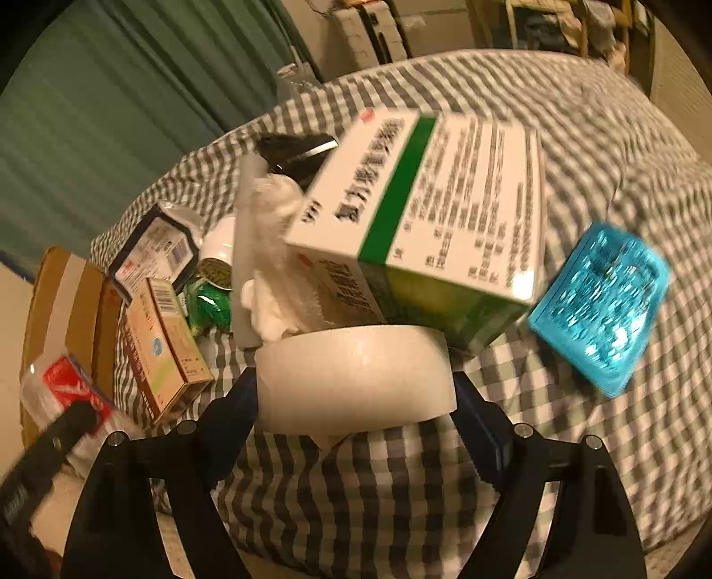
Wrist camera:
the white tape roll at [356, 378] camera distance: 7 cm
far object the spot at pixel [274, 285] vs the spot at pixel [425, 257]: the spot at pixel [274, 285]
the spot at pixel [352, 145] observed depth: 9 cm
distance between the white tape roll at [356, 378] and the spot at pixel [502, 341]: 9 cm
